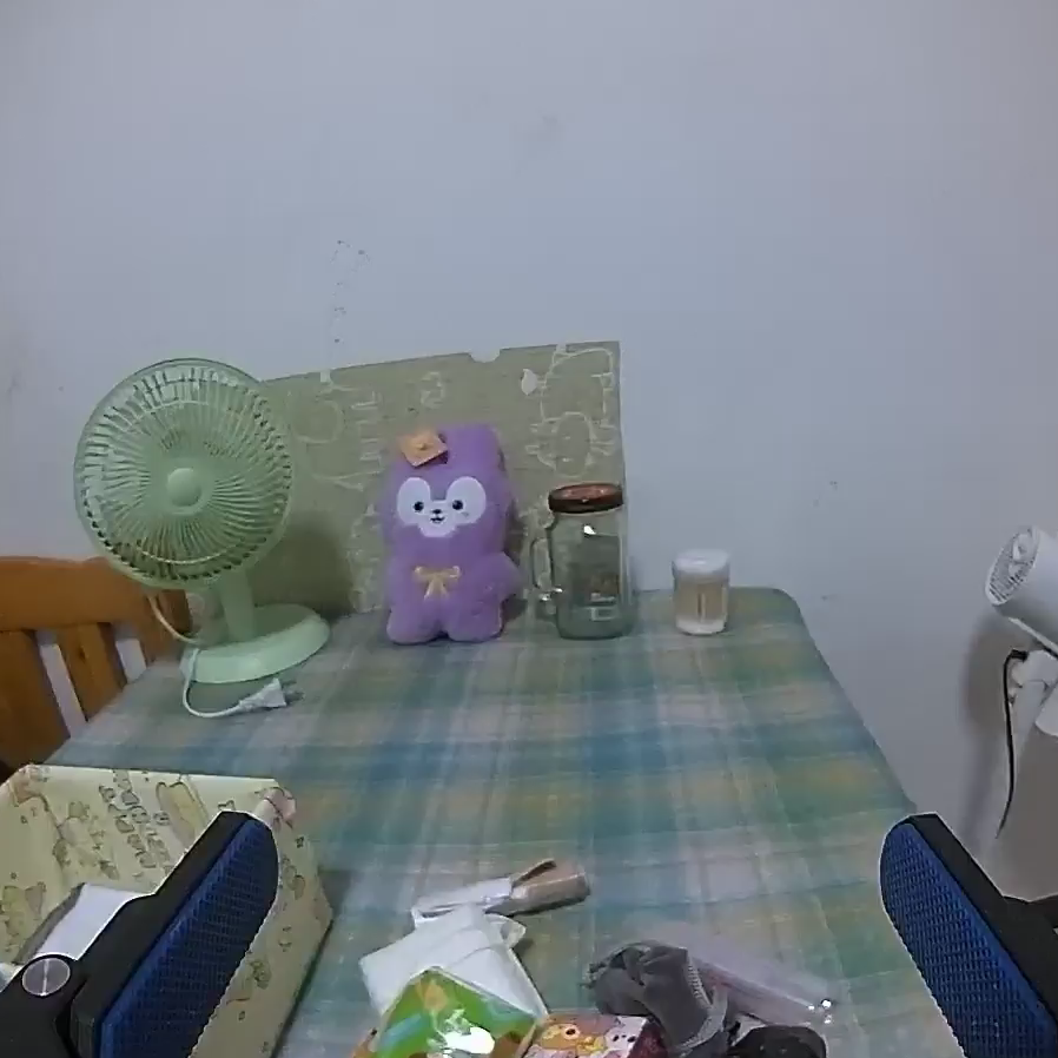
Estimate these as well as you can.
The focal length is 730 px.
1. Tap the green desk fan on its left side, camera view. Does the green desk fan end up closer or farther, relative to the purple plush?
closer
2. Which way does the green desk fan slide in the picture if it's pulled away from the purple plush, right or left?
left
